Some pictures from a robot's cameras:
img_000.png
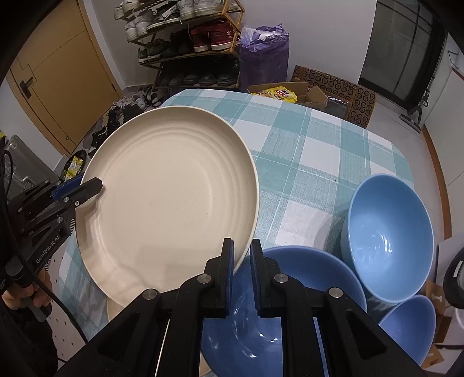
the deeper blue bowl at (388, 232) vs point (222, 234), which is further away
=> deeper blue bowl at (388, 232)
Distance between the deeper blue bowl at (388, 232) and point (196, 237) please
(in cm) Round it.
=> 29
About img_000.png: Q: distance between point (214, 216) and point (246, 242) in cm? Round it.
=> 4
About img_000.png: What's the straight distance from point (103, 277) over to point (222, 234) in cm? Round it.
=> 13
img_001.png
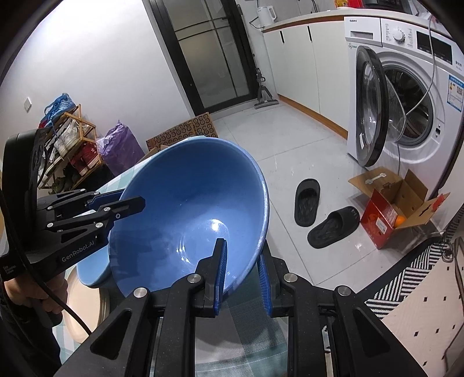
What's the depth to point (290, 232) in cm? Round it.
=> 76
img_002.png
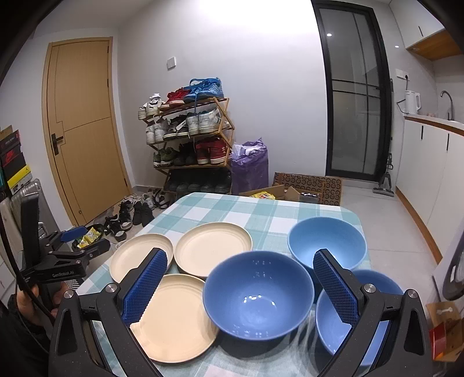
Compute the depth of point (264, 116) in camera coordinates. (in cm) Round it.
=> 111
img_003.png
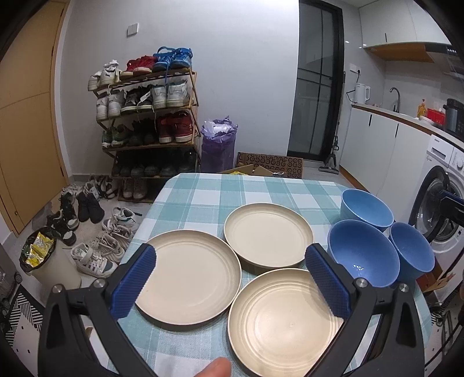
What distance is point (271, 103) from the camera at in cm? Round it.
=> 107
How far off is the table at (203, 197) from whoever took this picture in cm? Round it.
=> 50
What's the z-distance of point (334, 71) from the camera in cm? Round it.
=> 137
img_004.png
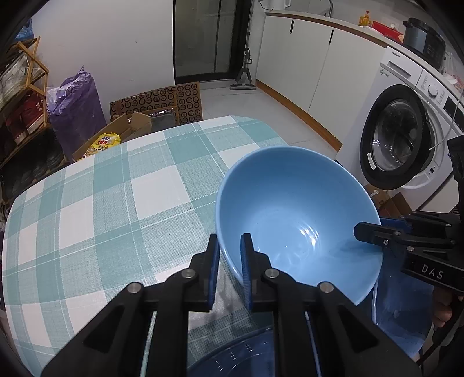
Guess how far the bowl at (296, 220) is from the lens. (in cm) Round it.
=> 21
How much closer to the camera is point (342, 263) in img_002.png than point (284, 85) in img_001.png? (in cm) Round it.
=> 116
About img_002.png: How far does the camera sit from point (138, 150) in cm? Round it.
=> 174
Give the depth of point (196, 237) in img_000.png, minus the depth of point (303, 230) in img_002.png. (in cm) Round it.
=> -23
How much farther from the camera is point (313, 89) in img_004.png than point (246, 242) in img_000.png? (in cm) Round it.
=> 93
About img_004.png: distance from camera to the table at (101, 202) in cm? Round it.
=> 22
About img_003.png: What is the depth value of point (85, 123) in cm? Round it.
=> 112
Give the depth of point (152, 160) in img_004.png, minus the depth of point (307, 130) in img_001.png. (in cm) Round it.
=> -98
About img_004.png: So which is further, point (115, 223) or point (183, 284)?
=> point (115, 223)
